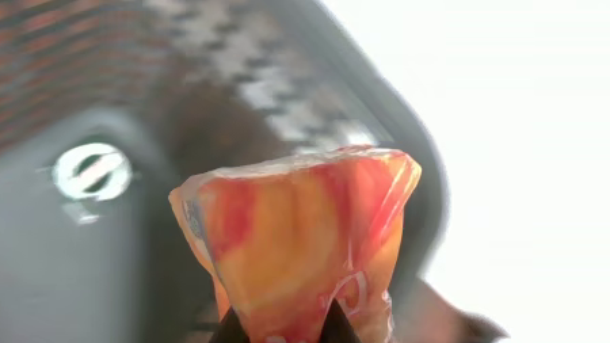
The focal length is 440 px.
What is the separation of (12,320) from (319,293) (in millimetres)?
360

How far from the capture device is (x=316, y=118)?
361mm

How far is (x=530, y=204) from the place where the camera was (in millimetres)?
471

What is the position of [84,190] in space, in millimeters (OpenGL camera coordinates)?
(-208, -18, -401)

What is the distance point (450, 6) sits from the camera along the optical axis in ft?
1.252

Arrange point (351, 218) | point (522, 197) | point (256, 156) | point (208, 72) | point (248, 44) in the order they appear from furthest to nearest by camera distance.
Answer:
point (522, 197) → point (256, 156) → point (208, 72) → point (248, 44) → point (351, 218)

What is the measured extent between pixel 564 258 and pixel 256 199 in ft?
1.694

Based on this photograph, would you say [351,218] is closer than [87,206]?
Yes

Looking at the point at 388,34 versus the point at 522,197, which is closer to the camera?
the point at 388,34

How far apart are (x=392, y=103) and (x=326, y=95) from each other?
51mm

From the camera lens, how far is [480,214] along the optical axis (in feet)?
1.678

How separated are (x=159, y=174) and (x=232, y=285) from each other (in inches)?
15.64

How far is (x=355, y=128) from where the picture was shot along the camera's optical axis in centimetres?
35.0

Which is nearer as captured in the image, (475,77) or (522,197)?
(475,77)

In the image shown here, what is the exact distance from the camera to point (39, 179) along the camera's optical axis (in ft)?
1.259

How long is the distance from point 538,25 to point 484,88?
0.070 meters

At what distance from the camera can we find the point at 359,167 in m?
0.086

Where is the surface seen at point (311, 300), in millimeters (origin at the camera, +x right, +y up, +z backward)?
(1, -24, -81)

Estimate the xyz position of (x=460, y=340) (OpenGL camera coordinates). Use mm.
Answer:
(220, -242, -642)

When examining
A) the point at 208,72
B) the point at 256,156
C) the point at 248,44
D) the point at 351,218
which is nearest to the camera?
the point at 351,218

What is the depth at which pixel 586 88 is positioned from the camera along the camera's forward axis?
0.377 meters

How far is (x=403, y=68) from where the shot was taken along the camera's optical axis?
0.437 meters

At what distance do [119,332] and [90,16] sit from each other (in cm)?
26.3
